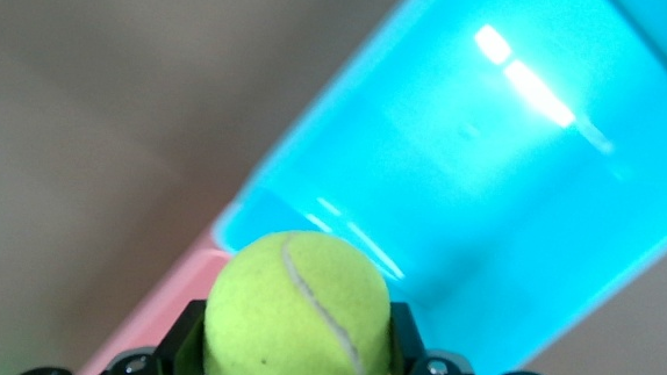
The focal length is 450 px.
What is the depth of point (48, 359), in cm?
45.1
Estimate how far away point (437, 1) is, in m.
0.332
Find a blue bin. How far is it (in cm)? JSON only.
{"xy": [503, 149], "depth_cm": 37.3}
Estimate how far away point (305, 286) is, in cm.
13.8
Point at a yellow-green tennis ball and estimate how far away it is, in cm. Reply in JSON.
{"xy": [299, 311], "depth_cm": 13.3}
